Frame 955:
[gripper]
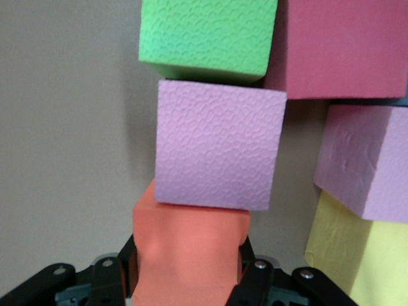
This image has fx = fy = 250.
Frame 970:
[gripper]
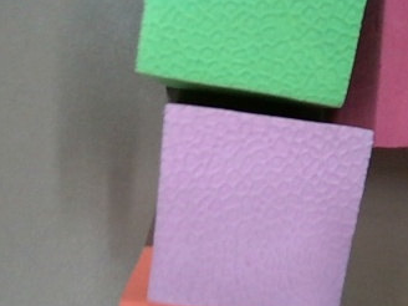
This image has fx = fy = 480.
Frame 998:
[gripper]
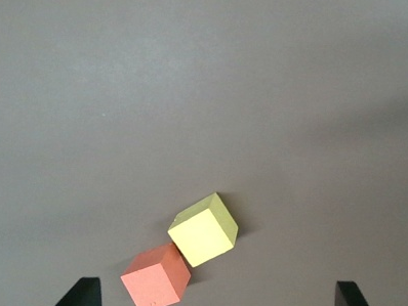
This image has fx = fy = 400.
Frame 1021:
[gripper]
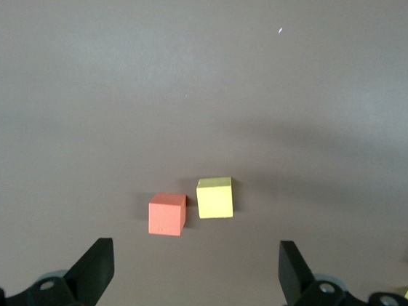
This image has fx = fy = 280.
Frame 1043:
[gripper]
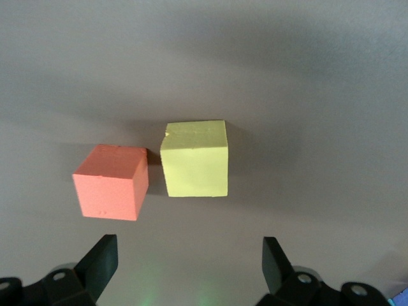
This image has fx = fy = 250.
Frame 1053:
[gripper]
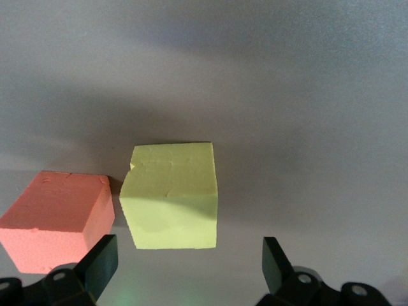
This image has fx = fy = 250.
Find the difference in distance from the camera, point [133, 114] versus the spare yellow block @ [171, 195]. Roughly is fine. 0.03 metres.
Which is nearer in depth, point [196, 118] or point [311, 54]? Point [311, 54].
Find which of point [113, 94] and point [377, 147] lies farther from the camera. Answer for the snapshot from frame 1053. Point [377, 147].
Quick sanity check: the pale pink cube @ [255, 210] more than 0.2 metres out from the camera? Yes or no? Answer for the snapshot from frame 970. No.
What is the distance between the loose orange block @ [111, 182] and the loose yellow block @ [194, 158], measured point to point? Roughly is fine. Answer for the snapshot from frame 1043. 0.09 metres.
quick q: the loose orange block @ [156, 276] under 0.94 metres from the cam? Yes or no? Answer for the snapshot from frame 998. Yes.
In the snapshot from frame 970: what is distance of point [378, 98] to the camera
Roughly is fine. 0.14 metres.
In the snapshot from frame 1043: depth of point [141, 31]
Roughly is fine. 0.23 metres.
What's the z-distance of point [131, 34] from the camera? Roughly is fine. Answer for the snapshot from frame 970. 0.19 metres.
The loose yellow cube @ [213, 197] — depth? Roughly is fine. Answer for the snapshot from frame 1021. 0.51 metres.
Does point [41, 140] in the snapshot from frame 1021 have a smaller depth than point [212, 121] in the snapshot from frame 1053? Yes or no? No.
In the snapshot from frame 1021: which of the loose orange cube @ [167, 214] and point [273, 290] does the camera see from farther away Point [273, 290].
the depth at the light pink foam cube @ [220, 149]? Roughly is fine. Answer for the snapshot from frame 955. 0.12 metres.
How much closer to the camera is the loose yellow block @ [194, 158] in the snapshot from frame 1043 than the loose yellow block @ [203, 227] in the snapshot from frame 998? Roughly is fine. 0.26 metres.
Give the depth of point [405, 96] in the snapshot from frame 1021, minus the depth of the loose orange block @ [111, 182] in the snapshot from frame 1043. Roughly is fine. 0.25 metres.
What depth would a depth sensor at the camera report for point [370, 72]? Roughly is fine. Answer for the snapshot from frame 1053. 0.17 metres.
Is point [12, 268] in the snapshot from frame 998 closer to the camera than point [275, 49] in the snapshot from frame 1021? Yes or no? No.
